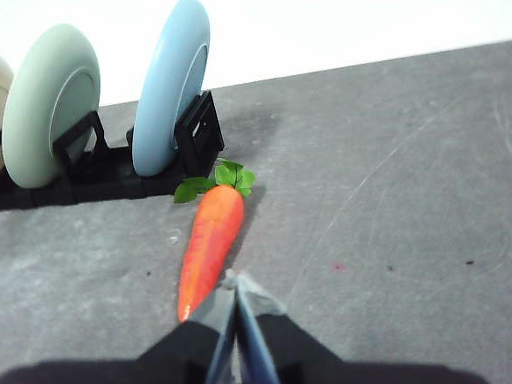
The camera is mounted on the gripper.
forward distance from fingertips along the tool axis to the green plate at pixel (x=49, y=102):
11.9 in.
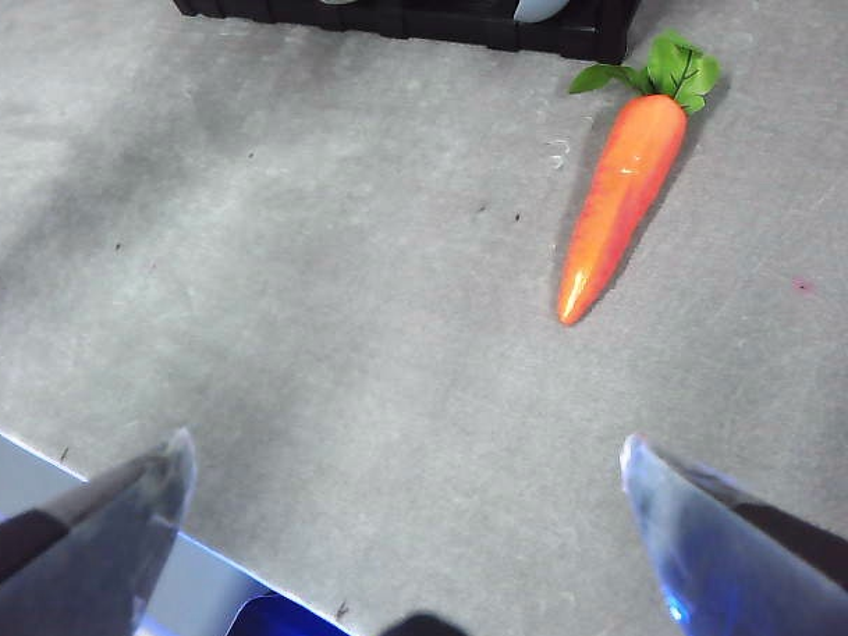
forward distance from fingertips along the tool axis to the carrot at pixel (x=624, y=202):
9.1 in.
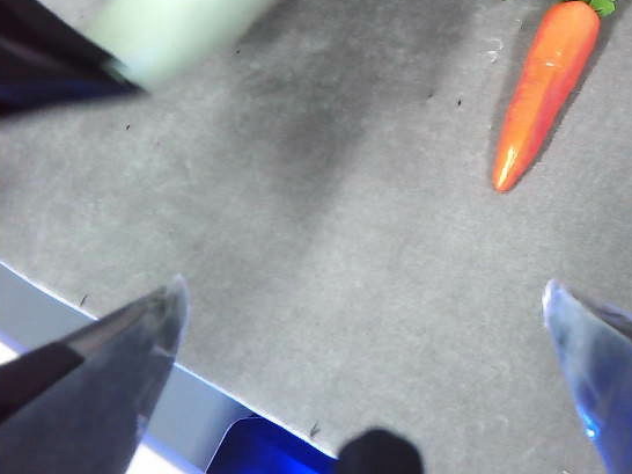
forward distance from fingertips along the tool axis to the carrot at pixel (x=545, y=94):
9.0 in.
